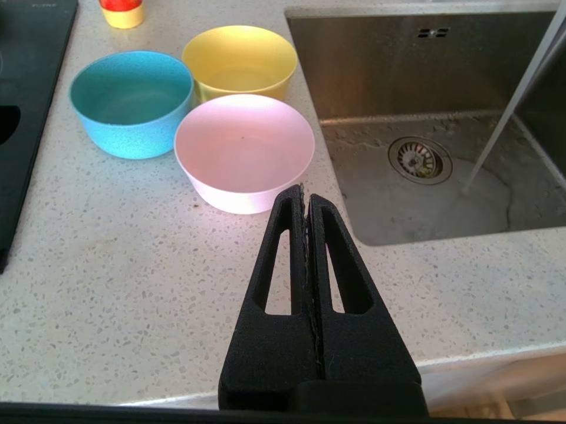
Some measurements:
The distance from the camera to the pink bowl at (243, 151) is 0.37 meters.
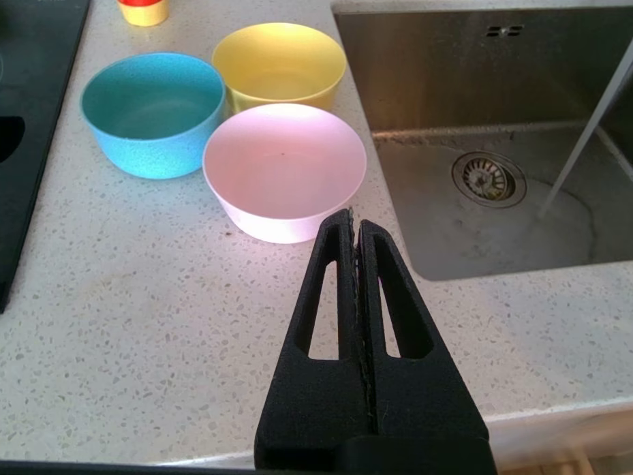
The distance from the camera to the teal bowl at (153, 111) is 0.40 meters.
